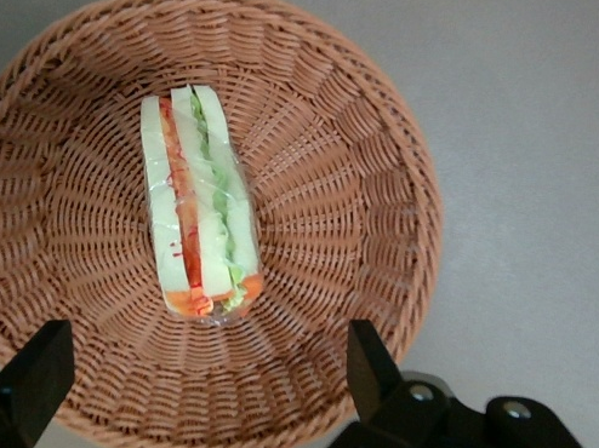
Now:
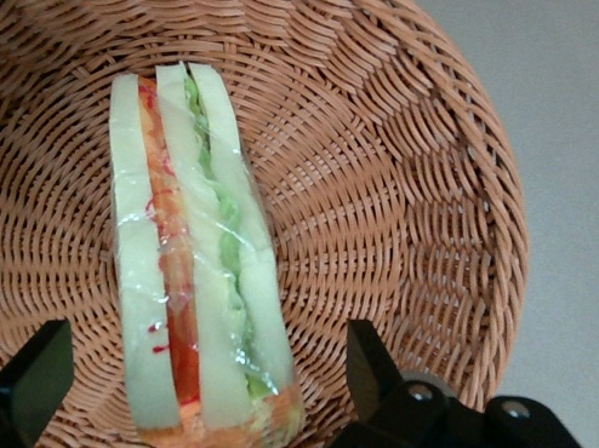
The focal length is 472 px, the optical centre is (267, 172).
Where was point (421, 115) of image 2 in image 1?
[357, 110]
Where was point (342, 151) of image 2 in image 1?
[308, 141]
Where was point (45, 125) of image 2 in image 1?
[96, 136]
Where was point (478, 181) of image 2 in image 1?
[398, 153]
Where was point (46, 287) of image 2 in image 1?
[102, 252]
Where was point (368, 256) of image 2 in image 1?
[333, 218]
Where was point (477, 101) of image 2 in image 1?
[393, 98]
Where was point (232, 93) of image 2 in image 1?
[225, 105]
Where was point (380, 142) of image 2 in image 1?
[336, 133]
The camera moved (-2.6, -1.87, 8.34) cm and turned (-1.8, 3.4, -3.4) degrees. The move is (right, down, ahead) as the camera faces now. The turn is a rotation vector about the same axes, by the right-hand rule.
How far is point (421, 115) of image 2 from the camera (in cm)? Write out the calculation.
Same point in image 1: (357, 110)
Lens distortion: small
Corrected for the turn = (357, 110) rotated by (1.8, -3.4, 3.4) degrees = (333, 100)
Shift in x = 333 - 421 = -88 px
Pixels from centre = 333 - 267 = 66 px
Depth = (focal length * move right - pixels from centre * move ahead) / shift = (472 * (-2.6) - 66 * 8.34) / (-88) = (-1227.2 - 550.44) / (-88) = -1777.64 / (-88) = 20.2 cm
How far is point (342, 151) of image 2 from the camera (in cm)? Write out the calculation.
Same point in image 1: (308, 141)
Lens distortion: small
Corrected for the turn = (308, 141) rotated by (1.8, -3.4, 3.4) degrees = (282, 128)
Shift in x = 282 - 342 = -60 px
Pixels from centre = 282 - 267 = 15 px
Depth = (focal length * move right - pixels from centre * move ahead) / shift = (472 * (-2.6) - 15 * 8.34) / (-60) = (-1227.2 - 125.1) / (-60) = -1352.3 / (-60) = 22.5 cm
